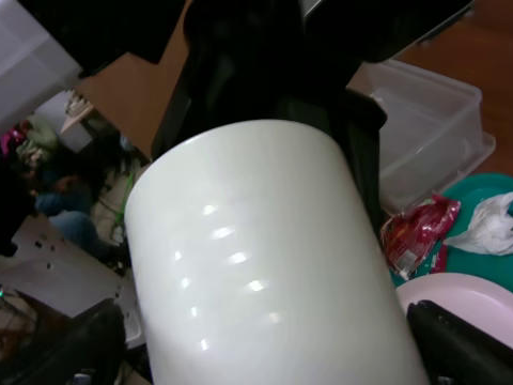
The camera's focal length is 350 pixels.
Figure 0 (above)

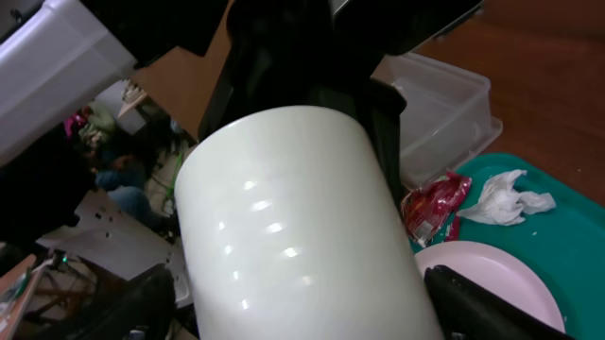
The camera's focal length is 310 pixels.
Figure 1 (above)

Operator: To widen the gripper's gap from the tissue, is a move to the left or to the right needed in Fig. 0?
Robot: left
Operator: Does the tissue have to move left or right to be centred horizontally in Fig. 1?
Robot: left
